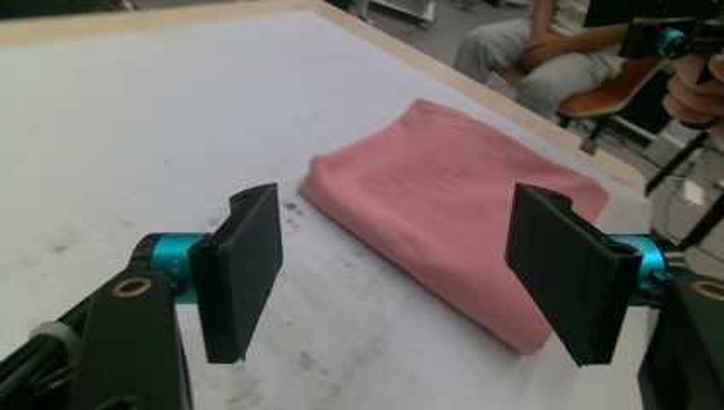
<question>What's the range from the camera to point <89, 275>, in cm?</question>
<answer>That's 18.3cm.</answer>
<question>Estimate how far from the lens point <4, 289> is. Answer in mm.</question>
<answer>Point <4, 289> sits about 168mm away.</answer>
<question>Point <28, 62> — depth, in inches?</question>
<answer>It's roughly 11.2in from the lens.</answer>
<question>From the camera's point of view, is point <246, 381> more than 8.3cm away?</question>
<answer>Yes</answer>
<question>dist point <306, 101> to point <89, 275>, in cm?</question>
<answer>My estimate is 23.3cm.</answer>
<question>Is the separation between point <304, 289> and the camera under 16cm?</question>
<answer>No</answer>
